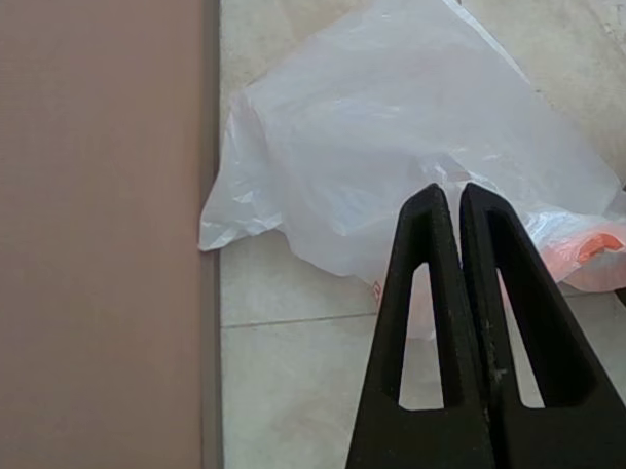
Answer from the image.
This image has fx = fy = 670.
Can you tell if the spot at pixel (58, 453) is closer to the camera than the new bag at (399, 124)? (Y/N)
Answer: Y
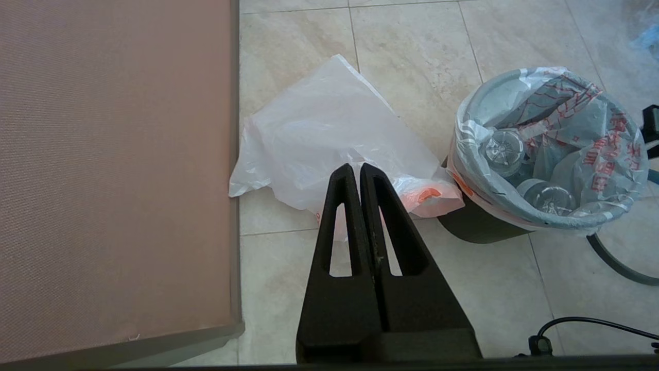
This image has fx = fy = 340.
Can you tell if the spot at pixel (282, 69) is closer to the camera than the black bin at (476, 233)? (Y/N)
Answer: N
